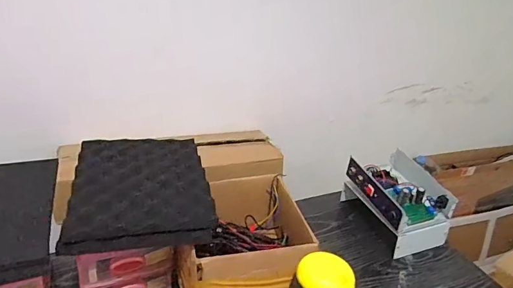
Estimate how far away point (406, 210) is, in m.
0.81
